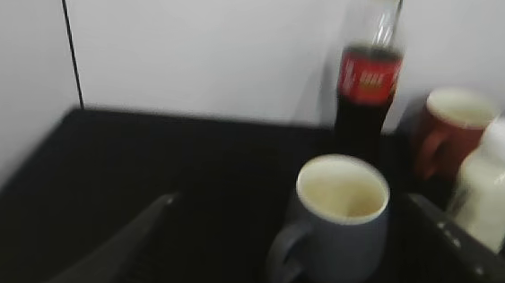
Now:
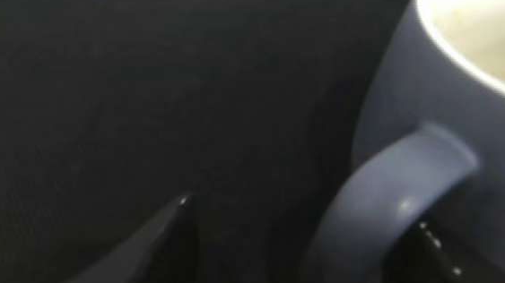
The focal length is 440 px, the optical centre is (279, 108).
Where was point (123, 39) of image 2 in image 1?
[184, 172]
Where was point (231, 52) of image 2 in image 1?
[234, 178]
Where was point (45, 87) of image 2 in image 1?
[155, 195]
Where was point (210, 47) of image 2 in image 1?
[224, 175]
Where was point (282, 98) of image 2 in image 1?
[257, 200]
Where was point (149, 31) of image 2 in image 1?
[196, 167]
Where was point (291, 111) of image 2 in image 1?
[261, 205]
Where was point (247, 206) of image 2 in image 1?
[243, 243]
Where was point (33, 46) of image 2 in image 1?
[145, 175]
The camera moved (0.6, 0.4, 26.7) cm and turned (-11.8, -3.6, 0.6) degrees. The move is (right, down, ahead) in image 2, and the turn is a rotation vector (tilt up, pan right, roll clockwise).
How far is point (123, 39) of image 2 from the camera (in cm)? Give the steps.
Same point in image 1: (184, 172)
Lens distortion: small
Without the rotation = (184, 172) rotated by (11.8, 3.6, -0.6) degrees = (214, 81)
Parallax in x = 214 - 123 = 91 px
Pixels from centre = 214 - 279 = -65 px
Depth = (focal length × move right - pixels from centre × move ahead) / parallax = (440 × 0.6 - (-65) × 26.7) / 91 = (264 - (-1735.5)) / 91 = 1999.5 / 91 = 22.0 cm
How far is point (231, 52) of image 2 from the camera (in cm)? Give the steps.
Same point in image 1: (234, 178)
Lens distortion: small
Without the rotation = (234, 178) rotated by (11.8, 3.6, -0.6) degrees = (262, 87)
Parallax in y = 87 - 52 = 35 px
Pixels from centre = 87 - 108 = -21 px
Depth = (focal length × move down - pixels from centre × move ahead) / parallax = (440 × 0.4 - (-21) × 26.7) / 35 = (176 - (-560.7)) / 35 = 736.7 / 35 = 21.0 cm
